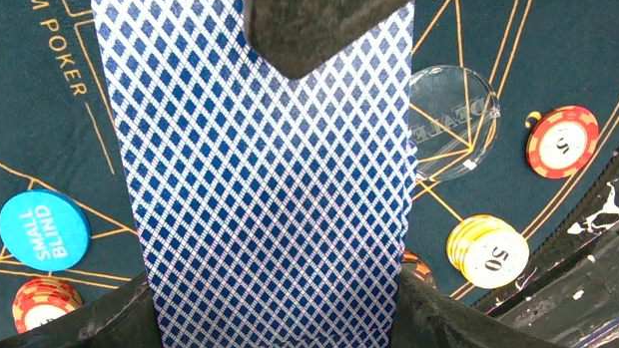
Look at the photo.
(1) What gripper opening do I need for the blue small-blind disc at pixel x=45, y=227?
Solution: 2 in, roughly.
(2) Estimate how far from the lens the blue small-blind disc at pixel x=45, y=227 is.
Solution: Maybe 10 in.
